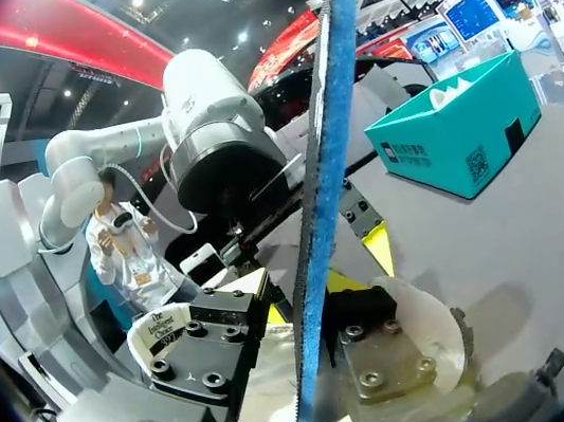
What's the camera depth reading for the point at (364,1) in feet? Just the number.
14.2
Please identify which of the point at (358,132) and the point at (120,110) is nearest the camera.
point at (358,132)
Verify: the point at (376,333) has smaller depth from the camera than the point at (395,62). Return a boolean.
True
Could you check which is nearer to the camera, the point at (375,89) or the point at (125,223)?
point at (375,89)
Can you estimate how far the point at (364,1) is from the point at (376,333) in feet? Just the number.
26.8
